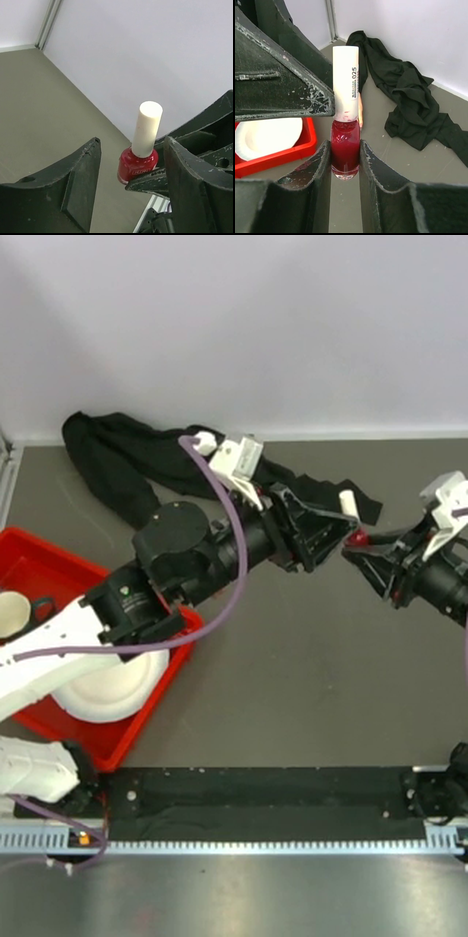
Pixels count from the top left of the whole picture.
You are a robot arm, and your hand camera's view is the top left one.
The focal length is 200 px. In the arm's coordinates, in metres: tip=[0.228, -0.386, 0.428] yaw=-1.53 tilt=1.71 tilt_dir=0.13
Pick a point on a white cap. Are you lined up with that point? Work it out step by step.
White cap: pixel (146, 126)
Going straight down, the gripper lands at: (131, 141)
Gap right in the picture ≈ -0.002 m
Gap up in the picture ≈ -0.006 m (measured in the arm's xy plane; from this camera angle, the point appears above the landing spot)
Picture right, in the arm's axes = (cos(yaw), sin(yaw)) = (cos(-1.53), sin(-1.53)) = (0.041, -0.999)
Picture up, in the arm's axes = (-sin(yaw), cos(yaw)) = (0.999, 0.041)
Move = gap right × picture right + gap up × picture up = -0.002 × (0.041, -0.999) + (-0.006) × (0.999, 0.041) = (-0.006, 0.002) m
Goal = tip + move = (0.228, -0.386) + (-0.006, 0.002) = (0.222, -0.384) m
Length of the move = √((-0.006)² + 0.002²) = 0.006 m
Lined up (within 0.02 m)? 0.006 < 0.02, so yes
